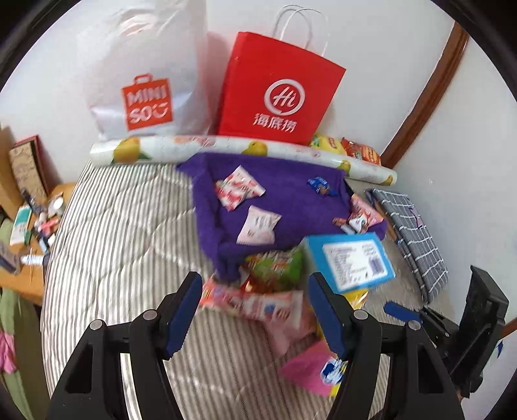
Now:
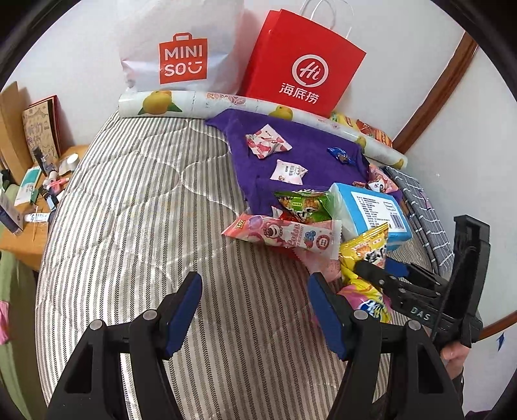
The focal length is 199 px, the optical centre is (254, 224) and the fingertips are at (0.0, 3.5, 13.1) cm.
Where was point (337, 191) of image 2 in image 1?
[307, 247]
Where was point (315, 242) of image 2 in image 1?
[275, 315]
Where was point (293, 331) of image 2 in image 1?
[260, 385]
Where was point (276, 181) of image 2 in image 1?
[240, 244]
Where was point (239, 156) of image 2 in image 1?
[203, 219]
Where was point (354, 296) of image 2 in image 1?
[321, 354]
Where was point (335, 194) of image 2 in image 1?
[305, 251]
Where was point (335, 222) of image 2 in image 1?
[295, 295]
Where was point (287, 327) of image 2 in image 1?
[254, 382]
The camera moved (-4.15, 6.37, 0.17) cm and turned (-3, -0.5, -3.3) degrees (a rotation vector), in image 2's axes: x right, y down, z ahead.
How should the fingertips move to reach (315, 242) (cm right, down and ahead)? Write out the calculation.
In image 1: (275, 315)
Lens distortion: too large to triangulate
Depth ≈ 18.5 cm
Right of the camera ≈ 5.9 cm
Down from the camera ≈ 1.7 cm
Offset = (right, down, depth) - fingertips = (5.9, 1.7, 18.5) - (0.0, 3.5, 13.1) = (5.9, -1.8, 5.4) cm
If I closed now, would that point be between the fingertips? no
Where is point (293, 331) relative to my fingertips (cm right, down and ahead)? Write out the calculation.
In image 1: (260, 385)
Lens distortion: too large to triangulate
Depth ≈ 17.8 cm
Right of the camera ≈ 3.9 cm
Down from the camera ≈ 10.8 cm
Offset = (right, down, depth) - fingertips = (3.9, 10.8, 17.8) - (0.0, 3.5, 13.1) = (3.9, 7.3, 4.7) cm
If I closed now, would that point be between the fingertips? no
